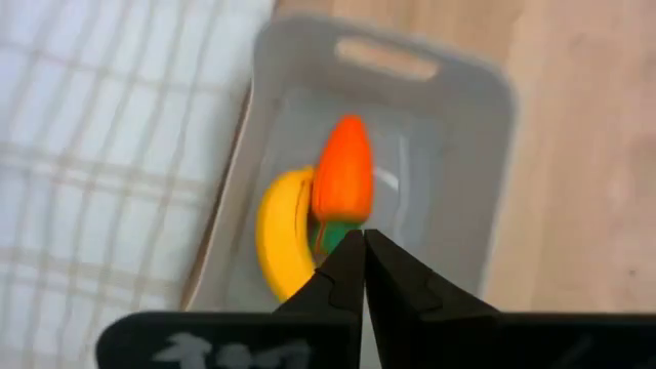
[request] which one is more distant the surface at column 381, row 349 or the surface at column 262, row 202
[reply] surface at column 262, row 202
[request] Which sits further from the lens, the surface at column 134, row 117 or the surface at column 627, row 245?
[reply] surface at column 627, row 245
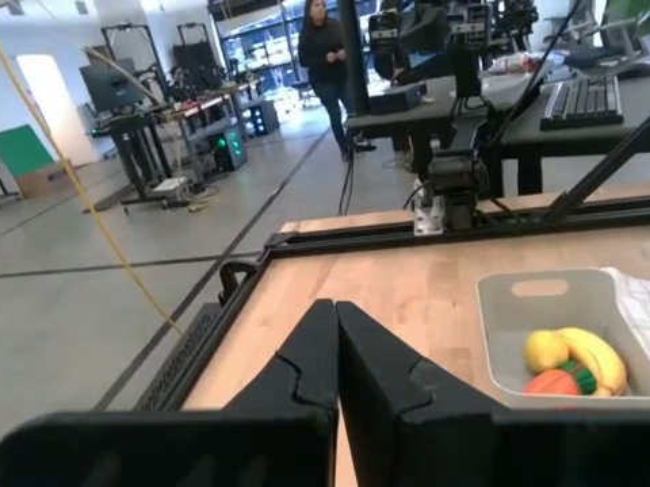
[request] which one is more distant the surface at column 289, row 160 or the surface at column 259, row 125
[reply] surface at column 259, row 125
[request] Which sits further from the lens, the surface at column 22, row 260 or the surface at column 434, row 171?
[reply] surface at column 22, row 260
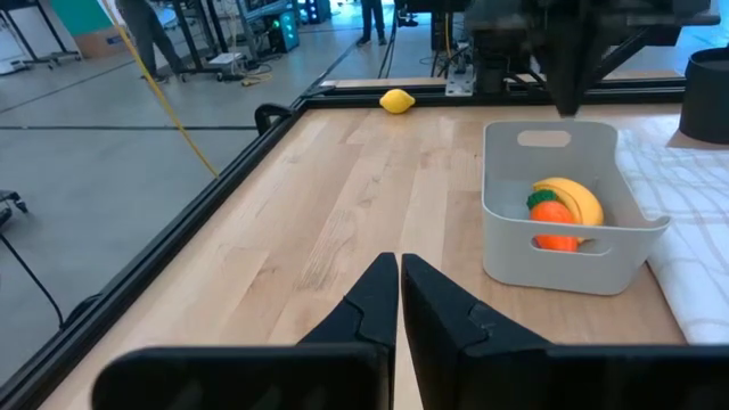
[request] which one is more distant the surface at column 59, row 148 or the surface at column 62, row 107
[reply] surface at column 62, row 107
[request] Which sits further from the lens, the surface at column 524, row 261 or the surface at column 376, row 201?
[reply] surface at column 376, row 201
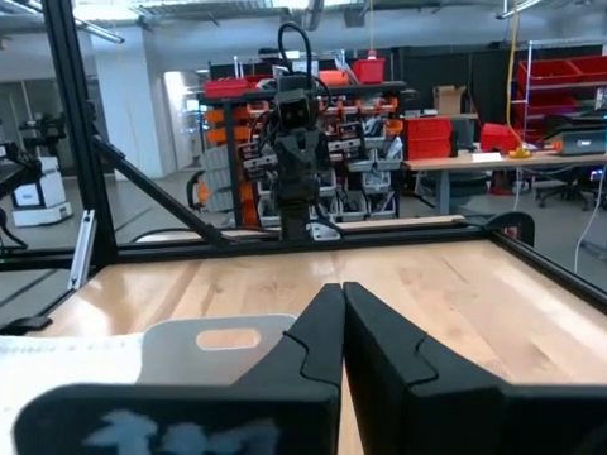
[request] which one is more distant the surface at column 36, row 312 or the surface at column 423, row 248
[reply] surface at column 423, row 248
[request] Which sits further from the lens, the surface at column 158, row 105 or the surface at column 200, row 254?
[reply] surface at column 158, row 105
